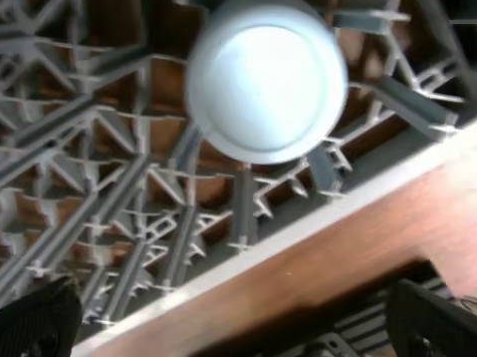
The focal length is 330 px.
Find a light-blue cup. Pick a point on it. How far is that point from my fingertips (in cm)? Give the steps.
Where the fingertips would meet: at (233, 295), depth ≈ 9.5 cm
Light-blue cup: at (266, 77), depth ≈ 11.4 cm
Forward = object depth - fingertip depth = 11.4 - 9.5 = 1.9 cm
Right of the fingertips ≈ 1.2 cm
Down from the fingertips ≈ -6.9 cm
Distance = sqrt(forward^2 + right^2 + down^2) = sqrt(1.9^2 + 1.2^2 + (-6.9)^2) = 7.3 cm
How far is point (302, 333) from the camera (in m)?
0.329
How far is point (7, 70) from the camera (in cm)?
21.2
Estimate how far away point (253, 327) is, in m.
0.335
